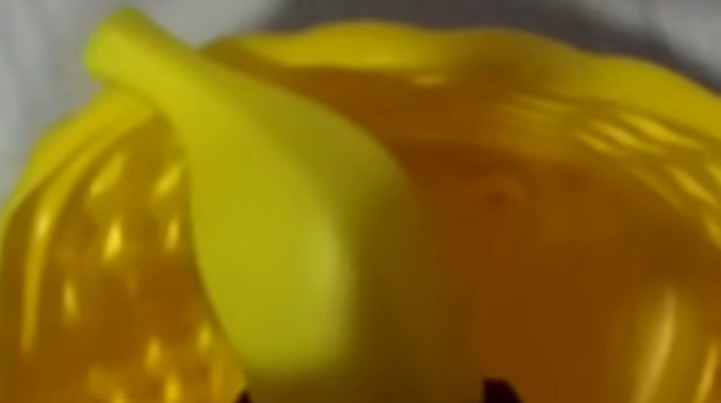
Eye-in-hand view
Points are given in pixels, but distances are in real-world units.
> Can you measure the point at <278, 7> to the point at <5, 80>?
approx. 9.7 cm
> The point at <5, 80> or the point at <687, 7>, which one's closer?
the point at <687, 7>
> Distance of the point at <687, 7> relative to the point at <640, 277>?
approx. 8.1 cm
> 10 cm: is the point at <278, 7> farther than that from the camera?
yes
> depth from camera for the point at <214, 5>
approx. 23.4 cm
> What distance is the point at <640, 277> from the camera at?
approx. 20.9 cm
